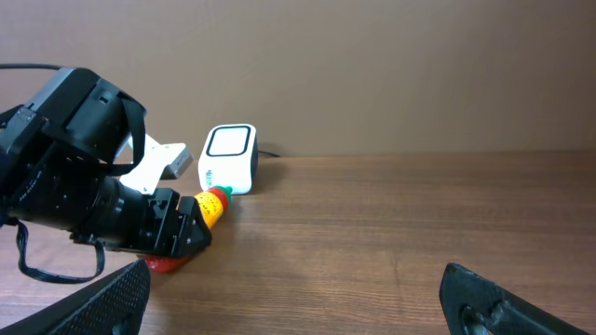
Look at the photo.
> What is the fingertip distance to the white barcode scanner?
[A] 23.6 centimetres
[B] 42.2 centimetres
B
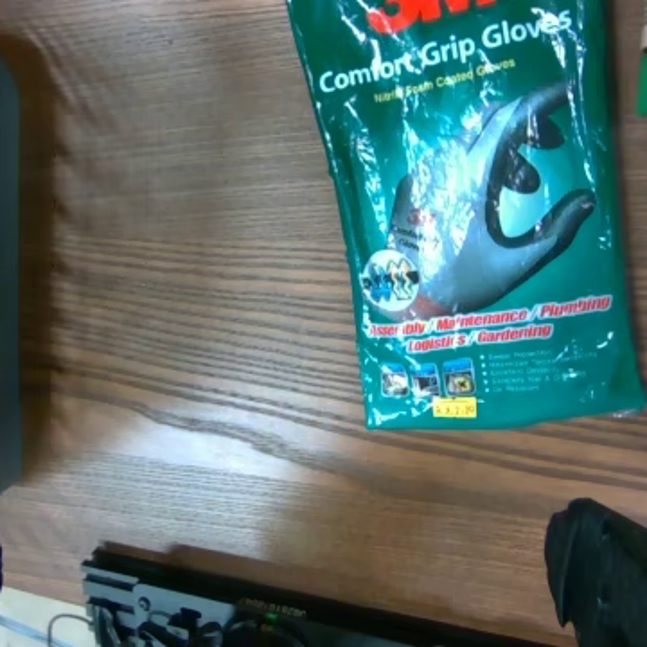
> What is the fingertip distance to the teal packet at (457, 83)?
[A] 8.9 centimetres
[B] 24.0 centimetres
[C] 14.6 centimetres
B
